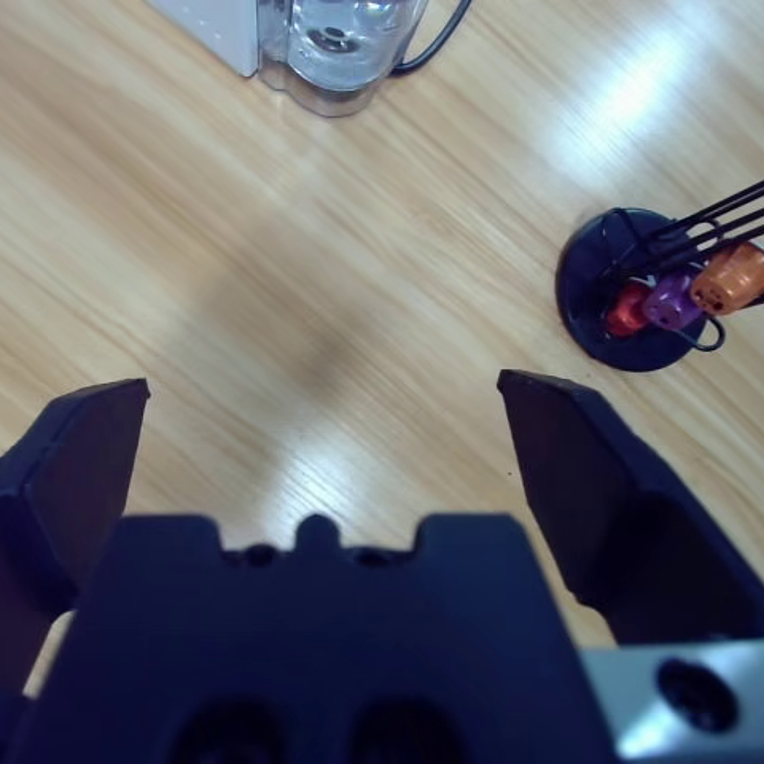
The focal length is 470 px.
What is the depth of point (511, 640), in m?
0.04
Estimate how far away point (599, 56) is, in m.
0.33
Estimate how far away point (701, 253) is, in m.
0.24
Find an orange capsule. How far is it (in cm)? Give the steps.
Pixel: (745, 271)
Endpoints: (722, 252), (747, 302)
Span in pixels = √((747 − 722)² + (302 − 252)²) = 56 px
Actual span ≈ 2.7 cm
Distance = focal length × actual span / span in pixels = 470 × 2.7 / 56 = 22.7 cm
